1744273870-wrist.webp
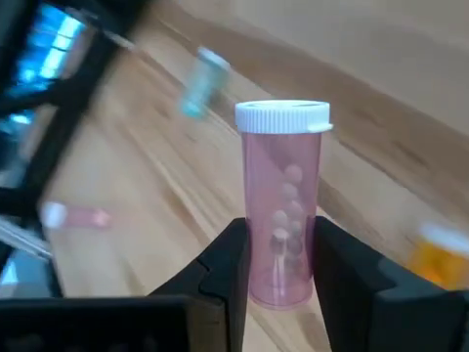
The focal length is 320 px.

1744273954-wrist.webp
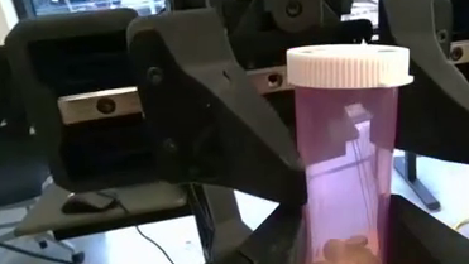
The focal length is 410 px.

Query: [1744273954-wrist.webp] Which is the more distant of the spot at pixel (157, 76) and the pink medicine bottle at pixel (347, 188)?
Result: The spot at pixel (157, 76).
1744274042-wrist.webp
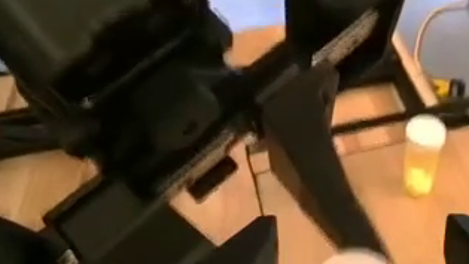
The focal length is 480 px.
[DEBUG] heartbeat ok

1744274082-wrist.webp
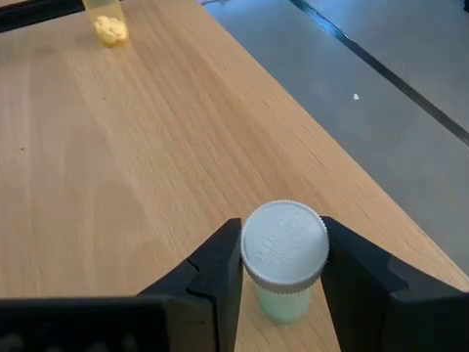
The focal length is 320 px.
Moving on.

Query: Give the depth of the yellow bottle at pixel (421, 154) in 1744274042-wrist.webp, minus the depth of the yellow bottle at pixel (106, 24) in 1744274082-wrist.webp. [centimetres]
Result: 8.6 cm.
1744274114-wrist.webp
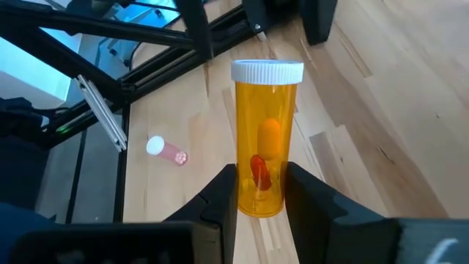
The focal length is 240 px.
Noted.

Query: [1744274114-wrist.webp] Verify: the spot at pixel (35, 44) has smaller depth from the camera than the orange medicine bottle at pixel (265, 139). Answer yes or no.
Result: No.
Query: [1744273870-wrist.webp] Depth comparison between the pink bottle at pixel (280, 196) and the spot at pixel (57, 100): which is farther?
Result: The spot at pixel (57, 100).
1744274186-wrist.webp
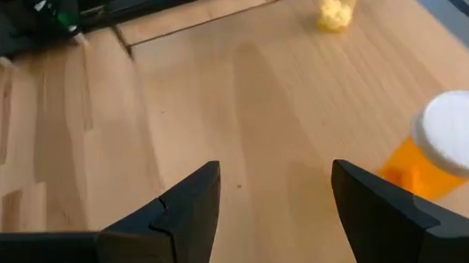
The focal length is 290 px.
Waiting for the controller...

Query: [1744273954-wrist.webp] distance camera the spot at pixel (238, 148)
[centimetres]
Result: Approximately 11.3 cm.
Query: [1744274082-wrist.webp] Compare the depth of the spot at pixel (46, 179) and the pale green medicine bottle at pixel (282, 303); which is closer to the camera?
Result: The pale green medicine bottle at pixel (282, 303).
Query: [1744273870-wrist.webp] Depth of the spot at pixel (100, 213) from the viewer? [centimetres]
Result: Approximately 39.2 cm.
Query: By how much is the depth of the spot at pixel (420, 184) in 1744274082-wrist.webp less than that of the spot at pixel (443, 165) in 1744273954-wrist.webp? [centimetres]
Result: 132.0 cm.
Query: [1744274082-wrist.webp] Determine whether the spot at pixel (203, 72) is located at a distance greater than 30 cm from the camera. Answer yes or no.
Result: No.
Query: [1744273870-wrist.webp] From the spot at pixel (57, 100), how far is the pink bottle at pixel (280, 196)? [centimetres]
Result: Approximately 46.7 cm.
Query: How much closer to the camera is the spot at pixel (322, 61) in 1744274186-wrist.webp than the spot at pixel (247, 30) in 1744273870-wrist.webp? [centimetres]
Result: 13.1 cm.
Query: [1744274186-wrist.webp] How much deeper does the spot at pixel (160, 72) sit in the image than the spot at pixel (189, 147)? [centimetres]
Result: Approximately 2.8 cm.
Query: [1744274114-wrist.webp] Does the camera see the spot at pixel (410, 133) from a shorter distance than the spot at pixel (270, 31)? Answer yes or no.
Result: Yes.
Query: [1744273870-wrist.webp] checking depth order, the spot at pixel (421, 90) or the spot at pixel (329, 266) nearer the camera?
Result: The spot at pixel (329, 266).
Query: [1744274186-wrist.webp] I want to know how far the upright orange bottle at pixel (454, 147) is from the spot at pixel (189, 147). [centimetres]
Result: Approximately 11.6 cm.
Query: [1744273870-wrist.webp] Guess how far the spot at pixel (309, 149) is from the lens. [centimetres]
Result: Approximately 8.9 cm.
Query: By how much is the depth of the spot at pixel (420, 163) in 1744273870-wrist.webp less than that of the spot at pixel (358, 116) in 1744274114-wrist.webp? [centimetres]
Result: 9.5 cm.
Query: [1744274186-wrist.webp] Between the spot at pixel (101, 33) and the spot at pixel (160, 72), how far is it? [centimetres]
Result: Approximately 30.7 cm.
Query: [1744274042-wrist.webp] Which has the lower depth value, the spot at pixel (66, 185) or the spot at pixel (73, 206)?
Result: The spot at pixel (73, 206).
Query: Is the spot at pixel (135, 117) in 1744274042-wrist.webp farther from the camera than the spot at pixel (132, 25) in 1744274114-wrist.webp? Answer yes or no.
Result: No.
